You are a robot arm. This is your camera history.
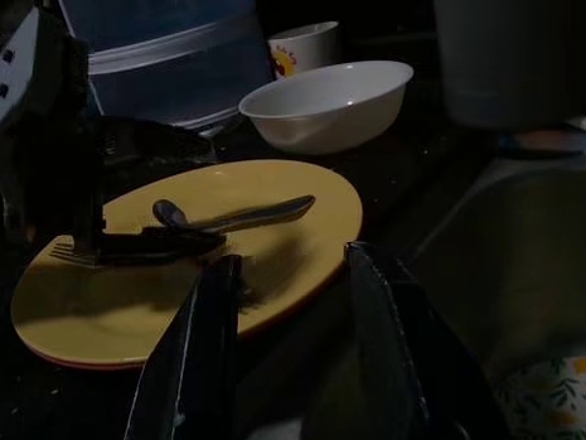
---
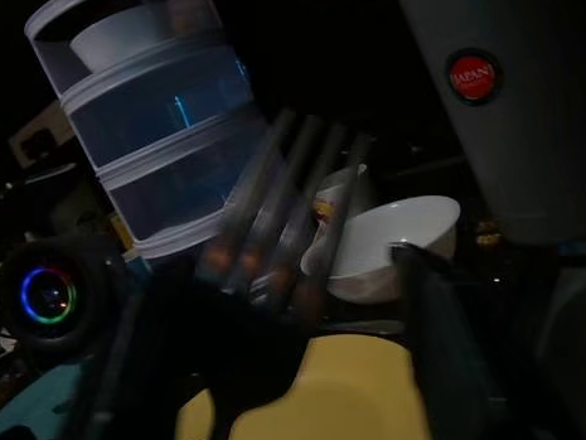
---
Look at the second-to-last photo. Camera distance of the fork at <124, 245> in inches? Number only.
11.3
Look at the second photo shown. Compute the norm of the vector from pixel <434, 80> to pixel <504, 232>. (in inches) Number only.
6.0
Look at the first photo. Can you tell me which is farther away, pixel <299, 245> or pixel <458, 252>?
pixel <458, 252>
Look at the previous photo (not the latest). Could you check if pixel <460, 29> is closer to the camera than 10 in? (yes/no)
No
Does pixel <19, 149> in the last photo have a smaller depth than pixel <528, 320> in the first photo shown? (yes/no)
No
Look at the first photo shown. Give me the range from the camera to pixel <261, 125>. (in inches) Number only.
16.9
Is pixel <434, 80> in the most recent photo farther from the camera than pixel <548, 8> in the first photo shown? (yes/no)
Yes
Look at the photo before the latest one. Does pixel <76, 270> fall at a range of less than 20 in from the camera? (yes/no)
Yes
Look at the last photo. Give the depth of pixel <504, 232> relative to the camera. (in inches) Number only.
18.5
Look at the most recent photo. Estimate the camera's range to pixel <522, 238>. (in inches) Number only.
17.8
